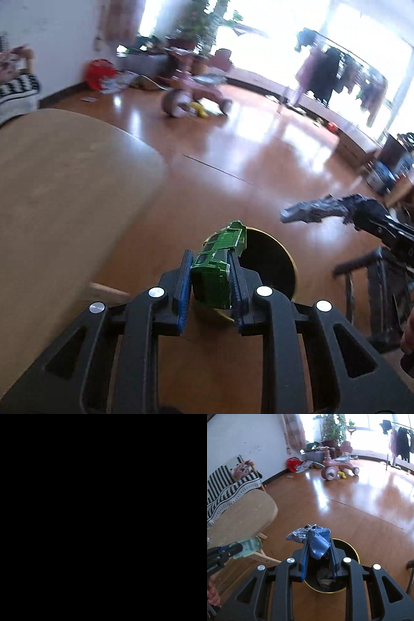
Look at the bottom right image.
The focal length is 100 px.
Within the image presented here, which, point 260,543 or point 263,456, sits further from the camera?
point 263,456

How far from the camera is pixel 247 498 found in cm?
53.1

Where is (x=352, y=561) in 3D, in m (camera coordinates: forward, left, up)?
(0.069, -0.034, -0.037)

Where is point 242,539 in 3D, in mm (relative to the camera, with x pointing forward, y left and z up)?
(280, 245, -77)

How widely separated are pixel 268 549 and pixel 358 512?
89.0 centimetres

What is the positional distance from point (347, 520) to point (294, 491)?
0.896 meters

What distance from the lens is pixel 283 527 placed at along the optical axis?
907 millimetres

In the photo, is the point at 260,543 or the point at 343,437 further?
the point at 343,437

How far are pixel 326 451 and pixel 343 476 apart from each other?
0.487m

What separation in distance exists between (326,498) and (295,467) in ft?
4.575

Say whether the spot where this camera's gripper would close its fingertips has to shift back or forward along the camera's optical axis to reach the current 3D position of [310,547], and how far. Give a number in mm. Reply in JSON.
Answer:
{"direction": "back", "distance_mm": 24}

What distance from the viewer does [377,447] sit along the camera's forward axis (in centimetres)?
163.4

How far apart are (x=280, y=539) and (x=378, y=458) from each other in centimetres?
299.0

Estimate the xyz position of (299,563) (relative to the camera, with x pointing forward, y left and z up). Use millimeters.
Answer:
(76, 10, -38)

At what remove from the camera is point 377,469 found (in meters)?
1.499

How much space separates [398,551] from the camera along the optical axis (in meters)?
0.469

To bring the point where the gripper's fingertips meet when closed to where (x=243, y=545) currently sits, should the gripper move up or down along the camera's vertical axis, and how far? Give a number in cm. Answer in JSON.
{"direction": "down", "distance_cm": 2.2}

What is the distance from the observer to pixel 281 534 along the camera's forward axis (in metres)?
0.848

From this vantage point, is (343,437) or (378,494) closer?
(378,494)

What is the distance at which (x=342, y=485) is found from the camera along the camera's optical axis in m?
1.229

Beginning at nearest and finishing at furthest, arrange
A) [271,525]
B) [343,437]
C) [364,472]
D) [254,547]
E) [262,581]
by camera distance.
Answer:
1. [262,581]
2. [254,547]
3. [271,525]
4. [364,472]
5. [343,437]

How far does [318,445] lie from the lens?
2062 millimetres

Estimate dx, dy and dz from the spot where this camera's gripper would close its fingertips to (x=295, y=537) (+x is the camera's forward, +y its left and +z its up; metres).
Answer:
(0.028, 0.036, 0.005)

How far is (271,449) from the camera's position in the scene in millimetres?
1598

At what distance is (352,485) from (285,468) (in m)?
1.619

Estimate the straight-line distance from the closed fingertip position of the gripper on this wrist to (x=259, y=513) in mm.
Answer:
324

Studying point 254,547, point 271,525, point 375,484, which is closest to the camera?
point 254,547
